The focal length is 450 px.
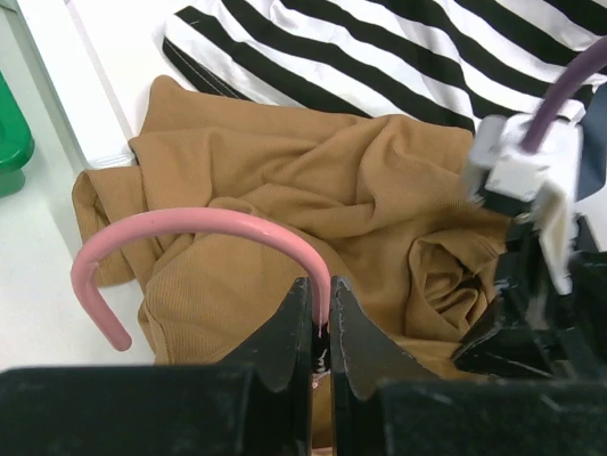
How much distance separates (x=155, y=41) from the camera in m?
0.356

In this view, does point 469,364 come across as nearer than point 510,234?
No

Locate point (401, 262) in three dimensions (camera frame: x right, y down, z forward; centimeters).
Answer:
(7.2, 2.5, 32.3)

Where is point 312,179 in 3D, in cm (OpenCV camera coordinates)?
(0.7, -3.5, 32.2)

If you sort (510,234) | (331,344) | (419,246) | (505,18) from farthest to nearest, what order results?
(505,18)
(419,246)
(510,234)
(331,344)

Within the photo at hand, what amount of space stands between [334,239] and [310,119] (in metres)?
0.098

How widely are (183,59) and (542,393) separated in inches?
14.23

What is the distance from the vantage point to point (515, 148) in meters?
0.170

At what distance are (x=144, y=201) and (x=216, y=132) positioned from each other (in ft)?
0.207

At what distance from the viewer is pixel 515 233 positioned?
22.8 centimetres

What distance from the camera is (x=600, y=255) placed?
0.671ft

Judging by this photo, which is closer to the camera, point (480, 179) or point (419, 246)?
point (480, 179)

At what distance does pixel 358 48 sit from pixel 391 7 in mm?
52

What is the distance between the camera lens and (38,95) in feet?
1.030

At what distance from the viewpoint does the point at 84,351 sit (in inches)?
10.52

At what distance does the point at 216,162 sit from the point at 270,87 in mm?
93

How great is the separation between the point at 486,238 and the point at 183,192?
21.2 cm

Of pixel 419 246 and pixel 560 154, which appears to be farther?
pixel 419 246

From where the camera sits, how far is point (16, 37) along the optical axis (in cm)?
32.4

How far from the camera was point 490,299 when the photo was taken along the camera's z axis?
34.3 centimetres

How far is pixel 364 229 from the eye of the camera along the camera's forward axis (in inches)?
11.74

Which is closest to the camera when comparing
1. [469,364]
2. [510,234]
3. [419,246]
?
[510,234]

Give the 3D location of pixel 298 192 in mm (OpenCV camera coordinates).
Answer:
(-3, -25, 313)
